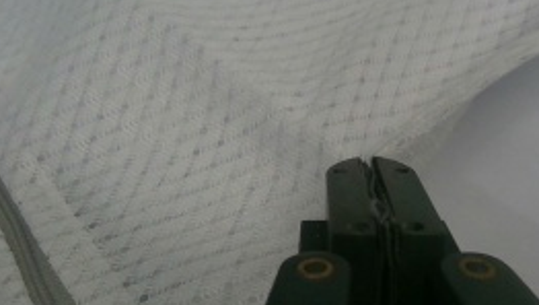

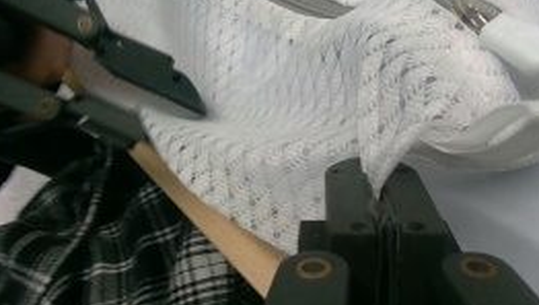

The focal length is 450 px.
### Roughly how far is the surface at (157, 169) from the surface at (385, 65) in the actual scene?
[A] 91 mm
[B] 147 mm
[B] 147 mm

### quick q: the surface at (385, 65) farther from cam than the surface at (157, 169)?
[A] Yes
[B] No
[B] No

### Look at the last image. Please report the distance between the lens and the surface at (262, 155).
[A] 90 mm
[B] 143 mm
[B] 143 mm

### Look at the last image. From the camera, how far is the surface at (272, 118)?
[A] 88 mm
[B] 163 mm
[B] 163 mm

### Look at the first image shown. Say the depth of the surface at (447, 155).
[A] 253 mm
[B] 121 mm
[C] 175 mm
[B] 121 mm

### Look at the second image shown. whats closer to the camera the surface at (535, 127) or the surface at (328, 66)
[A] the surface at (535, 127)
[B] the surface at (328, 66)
[A] the surface at (535, 127)

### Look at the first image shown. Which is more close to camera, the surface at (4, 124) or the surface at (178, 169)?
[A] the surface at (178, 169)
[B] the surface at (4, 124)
[A] the surface at (178, 169)

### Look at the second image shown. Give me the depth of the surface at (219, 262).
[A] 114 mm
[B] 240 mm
[B] 240 mm

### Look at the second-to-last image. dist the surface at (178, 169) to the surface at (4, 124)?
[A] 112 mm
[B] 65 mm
[B] 65 mm

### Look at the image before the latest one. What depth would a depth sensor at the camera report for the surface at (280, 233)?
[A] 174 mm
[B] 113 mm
[B] 113 mm

